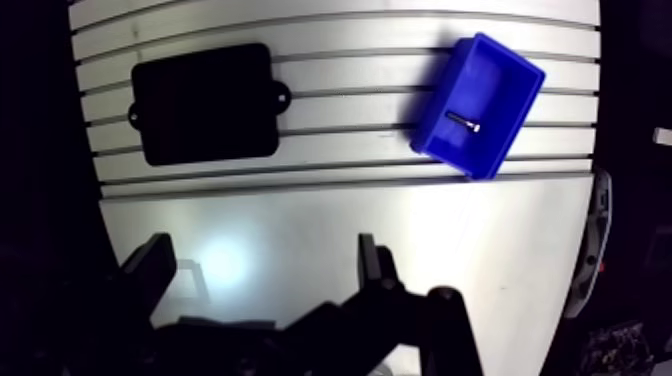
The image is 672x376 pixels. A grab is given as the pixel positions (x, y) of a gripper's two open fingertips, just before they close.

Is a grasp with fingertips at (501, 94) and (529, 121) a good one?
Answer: Yes

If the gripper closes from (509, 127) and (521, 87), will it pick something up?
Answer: No

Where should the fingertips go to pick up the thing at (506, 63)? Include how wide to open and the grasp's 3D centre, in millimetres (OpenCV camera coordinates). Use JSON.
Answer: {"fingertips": [[490, 113], [526, 128]], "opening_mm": 57, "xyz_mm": [225, -98, 444]}

